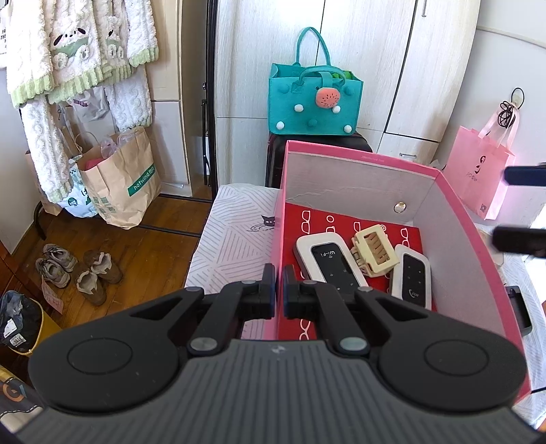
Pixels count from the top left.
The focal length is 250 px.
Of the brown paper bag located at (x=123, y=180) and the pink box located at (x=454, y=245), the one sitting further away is the brown paper bag.
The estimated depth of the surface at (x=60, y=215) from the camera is 108.4 cm.
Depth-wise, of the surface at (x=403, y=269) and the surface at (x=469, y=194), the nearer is the surface at (x=403, y=269).
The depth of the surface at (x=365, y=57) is 78.6 cm.
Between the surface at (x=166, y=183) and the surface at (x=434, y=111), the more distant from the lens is the surface at (x=166, y=183).
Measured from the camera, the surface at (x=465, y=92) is 84.7 cm away.
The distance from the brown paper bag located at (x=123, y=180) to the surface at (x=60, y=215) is 75.0 cm.
